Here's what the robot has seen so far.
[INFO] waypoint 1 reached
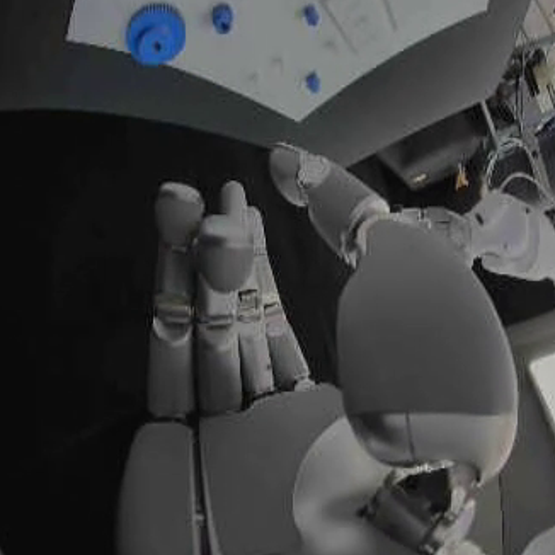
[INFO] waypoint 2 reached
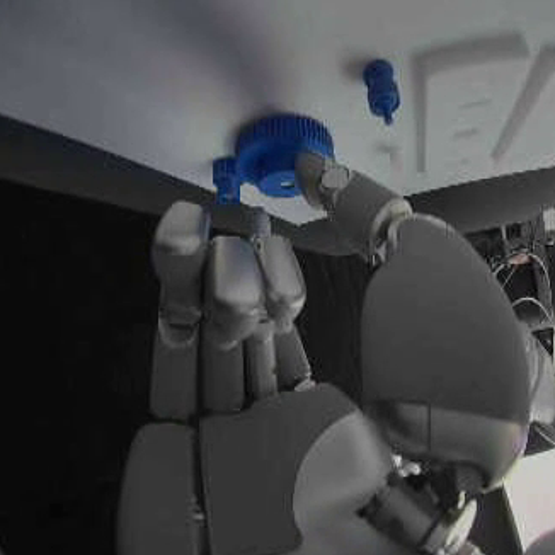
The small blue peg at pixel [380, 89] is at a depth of 73 mm.
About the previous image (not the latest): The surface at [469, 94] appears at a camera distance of 404 mm.
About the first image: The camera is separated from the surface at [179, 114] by 303 mm.
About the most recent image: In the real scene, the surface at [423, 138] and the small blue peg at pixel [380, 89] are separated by 66 mm, point to point.
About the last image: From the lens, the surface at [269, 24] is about 60 mm away.
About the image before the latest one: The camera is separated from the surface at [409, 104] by 441 mm.
